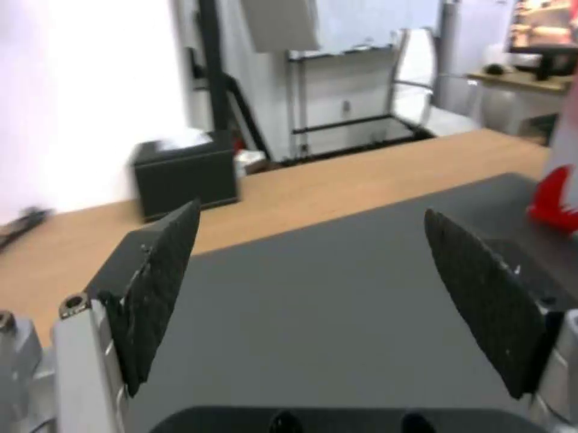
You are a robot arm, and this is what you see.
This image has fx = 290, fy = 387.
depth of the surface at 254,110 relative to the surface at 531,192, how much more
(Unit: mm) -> 2353 mm
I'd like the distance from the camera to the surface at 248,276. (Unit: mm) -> 425 mm
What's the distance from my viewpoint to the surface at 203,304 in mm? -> 391 mm
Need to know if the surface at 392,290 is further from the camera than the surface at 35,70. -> No
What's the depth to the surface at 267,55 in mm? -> 2773 mm
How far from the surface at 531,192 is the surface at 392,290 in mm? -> 396 mm
